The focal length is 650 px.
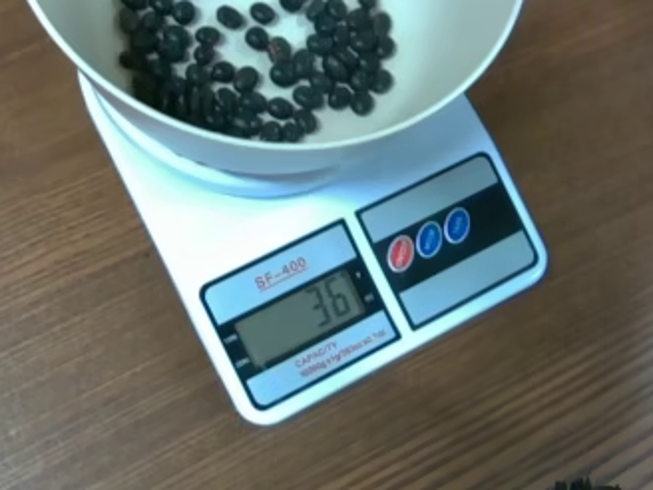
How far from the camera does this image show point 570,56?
0.341 meters

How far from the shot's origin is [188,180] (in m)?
0.259

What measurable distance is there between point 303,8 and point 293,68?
0.030 m

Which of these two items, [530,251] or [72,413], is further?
[530,251]

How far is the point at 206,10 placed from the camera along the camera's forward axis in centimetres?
26.3

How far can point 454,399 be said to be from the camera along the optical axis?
28.4 cm

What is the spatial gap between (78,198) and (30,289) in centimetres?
4.4

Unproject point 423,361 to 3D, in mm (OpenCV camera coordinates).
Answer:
(42, 51, 286)

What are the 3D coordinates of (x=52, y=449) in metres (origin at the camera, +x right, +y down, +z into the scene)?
(-0.110, 0.082, 0.247)

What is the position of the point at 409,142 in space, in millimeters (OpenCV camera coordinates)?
(35, -44, 284)

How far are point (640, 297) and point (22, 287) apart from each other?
0.917ft

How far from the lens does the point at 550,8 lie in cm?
34.6

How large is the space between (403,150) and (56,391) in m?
0.176

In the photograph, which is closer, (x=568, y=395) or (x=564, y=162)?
(x=568, y=395)

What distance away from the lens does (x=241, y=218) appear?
0.262 meters

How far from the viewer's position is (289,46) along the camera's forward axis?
266mm

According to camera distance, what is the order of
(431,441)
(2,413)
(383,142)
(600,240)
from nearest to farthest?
(383,142), (2,413), (431,441), (600,240)

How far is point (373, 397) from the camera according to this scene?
278 mm

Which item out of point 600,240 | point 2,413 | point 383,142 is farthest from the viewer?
point 600,240

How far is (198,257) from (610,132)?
21.5cm

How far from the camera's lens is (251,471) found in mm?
260

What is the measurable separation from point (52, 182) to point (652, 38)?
308mm
